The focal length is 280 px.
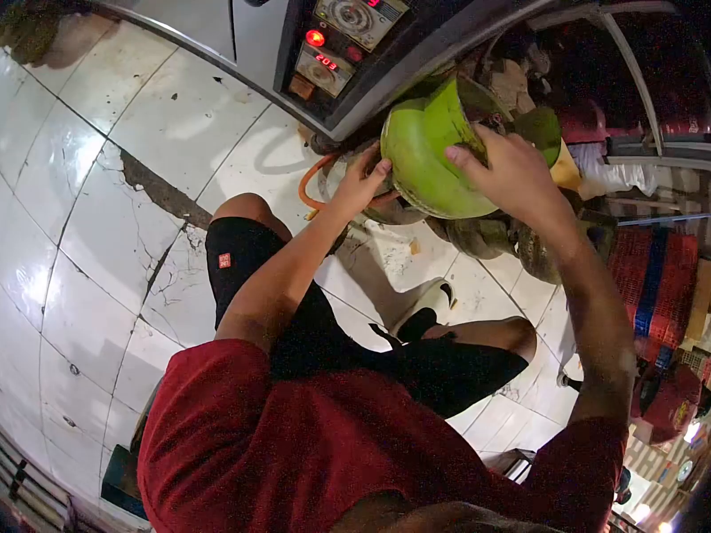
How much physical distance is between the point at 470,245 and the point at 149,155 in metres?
0.997

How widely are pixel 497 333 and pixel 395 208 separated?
376 millimetres

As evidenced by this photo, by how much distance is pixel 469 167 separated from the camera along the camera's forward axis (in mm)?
270

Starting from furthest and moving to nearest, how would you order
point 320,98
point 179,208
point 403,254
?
point 403,254 > point 179,208 > point 320,98

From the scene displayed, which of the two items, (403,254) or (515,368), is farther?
(403,254)

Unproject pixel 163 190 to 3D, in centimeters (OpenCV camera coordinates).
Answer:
(-53.4, -21.2, 60.5)

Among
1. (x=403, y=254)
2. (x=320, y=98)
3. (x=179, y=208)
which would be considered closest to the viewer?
(x=320, y=98)

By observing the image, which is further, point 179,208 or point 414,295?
point 414,295

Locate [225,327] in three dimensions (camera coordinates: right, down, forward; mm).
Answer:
(-171, 83, 328)

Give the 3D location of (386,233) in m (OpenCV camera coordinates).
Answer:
(0.096, -0.102, 0.850)

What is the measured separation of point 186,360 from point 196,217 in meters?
0.537

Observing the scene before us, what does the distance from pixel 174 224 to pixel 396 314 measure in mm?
750

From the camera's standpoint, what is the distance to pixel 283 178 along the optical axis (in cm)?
71.2

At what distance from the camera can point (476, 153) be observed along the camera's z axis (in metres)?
0.258

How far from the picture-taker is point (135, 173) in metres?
0.565

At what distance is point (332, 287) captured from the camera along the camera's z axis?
2.629 feet

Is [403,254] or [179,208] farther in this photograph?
[403,254]

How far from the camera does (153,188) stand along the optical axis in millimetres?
595

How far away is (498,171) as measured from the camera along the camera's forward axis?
0.807ft

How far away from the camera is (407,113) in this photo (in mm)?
356

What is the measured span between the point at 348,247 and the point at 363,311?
205mm

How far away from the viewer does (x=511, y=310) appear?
1.136m

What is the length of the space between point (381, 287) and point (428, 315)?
0.600ft
